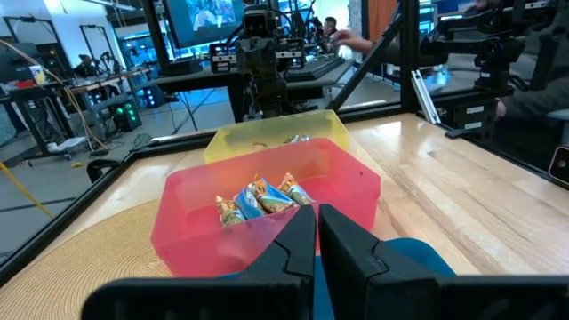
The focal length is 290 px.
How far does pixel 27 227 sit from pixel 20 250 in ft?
8.102

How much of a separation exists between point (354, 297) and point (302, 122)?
590 mm

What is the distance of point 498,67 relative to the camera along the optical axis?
0.701 meters

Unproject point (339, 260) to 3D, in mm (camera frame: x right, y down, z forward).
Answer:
(14, 26, 77)

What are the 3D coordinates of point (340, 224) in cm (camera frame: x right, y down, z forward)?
(1.6, 1.8, 8.6)

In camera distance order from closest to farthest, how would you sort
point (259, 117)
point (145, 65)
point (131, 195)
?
1. point (131, 195)
2. point (259, 117)
3. point (145, 65)

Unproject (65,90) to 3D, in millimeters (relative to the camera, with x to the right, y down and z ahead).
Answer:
(-2683, -885, 3451)

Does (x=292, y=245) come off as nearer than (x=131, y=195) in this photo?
Yes

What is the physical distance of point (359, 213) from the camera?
32.8 centimetres

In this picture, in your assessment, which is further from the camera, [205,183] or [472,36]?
[472,36]

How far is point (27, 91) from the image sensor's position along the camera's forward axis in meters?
3.362

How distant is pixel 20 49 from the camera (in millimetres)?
3514

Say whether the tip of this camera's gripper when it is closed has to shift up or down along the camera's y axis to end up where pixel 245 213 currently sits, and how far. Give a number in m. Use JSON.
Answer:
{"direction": "down", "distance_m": 0.047}

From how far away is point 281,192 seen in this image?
0.404 m

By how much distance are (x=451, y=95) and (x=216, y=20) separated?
0.952 metres

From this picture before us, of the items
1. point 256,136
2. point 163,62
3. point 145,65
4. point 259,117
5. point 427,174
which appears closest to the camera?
point 427,174

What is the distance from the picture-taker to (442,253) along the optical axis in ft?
0.982

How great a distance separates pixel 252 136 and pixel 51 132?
4.300 m

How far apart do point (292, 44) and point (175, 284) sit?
0.565 m

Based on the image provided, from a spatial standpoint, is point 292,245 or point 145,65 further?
point 145,65

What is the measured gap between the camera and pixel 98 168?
67.2 cm

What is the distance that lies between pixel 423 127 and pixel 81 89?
410.9cm

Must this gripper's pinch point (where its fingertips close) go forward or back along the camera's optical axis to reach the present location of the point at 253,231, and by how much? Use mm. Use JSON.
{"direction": "forward", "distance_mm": 189}

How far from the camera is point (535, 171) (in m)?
0.408

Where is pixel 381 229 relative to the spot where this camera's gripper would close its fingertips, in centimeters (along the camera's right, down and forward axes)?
(10.6, 6.2, 24.1)

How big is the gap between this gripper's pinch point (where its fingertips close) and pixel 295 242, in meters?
0.037

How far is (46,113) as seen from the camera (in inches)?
144.10
